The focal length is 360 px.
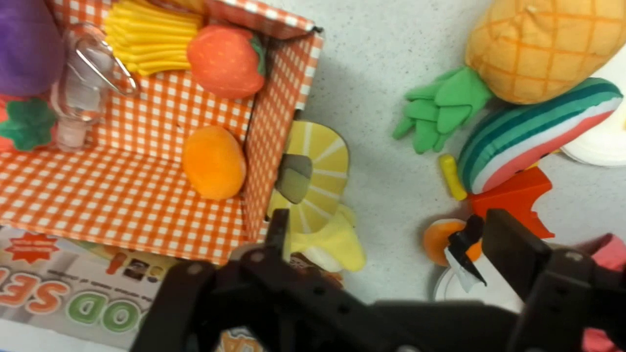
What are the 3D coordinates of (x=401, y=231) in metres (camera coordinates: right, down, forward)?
(0.095, 0.061, 0.393)

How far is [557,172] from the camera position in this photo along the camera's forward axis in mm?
365

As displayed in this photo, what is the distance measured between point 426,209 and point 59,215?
32.1 centimetres

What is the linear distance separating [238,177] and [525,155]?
229 mm

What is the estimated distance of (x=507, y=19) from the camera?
235 mm

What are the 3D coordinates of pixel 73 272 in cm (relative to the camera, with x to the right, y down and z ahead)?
(-15.6, 6.2, 23.2)

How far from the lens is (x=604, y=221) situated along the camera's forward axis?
1.322ft

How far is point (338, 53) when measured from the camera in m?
0.294

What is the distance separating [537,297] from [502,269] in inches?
2.29

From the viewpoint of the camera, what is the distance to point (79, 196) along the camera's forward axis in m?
0.258

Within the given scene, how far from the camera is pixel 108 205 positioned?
262 millimetres

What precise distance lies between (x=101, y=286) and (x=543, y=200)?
41.4cm

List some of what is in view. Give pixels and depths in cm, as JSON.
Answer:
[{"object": "pineapple", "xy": [547, 49], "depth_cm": 22.6}, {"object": "black strip", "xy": [462, 242], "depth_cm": 34.3}, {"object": "watermelon slice", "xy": [530, 139], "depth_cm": 27.3}, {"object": "fruit box", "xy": [283, 83], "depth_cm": 23.6}, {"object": "strawberry", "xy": [225, 60], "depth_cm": 23.4}, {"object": "play food carton", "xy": [83, 289], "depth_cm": 22.7}]

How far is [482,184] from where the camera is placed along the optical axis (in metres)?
0.319

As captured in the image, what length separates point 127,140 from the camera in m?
0.311

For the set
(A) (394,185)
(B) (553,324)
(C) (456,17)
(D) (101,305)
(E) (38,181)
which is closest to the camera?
(B) (553,324)

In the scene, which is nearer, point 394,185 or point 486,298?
point 394,185

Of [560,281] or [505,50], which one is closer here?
[560,281]
